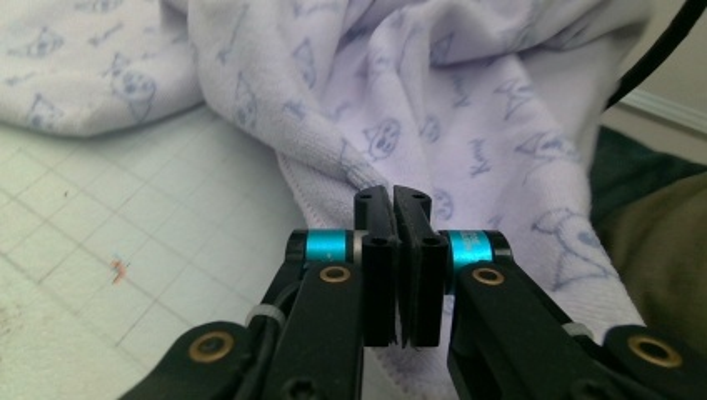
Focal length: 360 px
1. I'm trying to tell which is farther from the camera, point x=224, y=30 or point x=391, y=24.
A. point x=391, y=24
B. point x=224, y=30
A. point x=391, y=24
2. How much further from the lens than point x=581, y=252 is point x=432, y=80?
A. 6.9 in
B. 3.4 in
B. 3.4 in
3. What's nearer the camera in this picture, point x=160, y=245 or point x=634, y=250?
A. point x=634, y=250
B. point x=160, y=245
B. point x=160, y=245
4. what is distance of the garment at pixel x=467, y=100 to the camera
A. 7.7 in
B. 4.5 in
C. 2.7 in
A. 7.7 in
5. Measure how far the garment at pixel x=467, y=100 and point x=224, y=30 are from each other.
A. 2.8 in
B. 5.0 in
B. 5.0 in
